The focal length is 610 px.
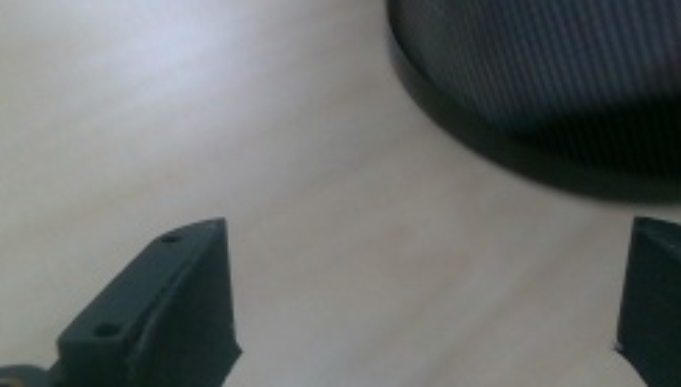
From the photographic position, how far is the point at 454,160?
0.740 ft

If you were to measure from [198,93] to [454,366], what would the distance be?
0.14m

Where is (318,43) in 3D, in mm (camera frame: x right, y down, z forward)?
(-9, -64, 264)

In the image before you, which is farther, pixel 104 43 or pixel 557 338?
pixel 104 43

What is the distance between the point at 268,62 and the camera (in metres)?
0.26

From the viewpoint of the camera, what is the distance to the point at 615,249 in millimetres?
204

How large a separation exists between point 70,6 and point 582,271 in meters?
0.24

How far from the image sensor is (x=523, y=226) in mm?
208

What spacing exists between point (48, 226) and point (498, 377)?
0.15 meters

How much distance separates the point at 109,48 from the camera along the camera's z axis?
0.26 metres

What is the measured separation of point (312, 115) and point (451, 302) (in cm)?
9.3

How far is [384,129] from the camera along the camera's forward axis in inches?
9.19

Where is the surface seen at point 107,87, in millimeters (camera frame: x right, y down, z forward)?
(-91, -41, 242)

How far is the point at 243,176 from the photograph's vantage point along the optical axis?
0.711 ft

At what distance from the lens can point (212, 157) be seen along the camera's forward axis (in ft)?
0.73

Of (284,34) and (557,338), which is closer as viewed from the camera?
(557,338)

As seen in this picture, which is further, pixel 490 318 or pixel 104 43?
pixel 104 43
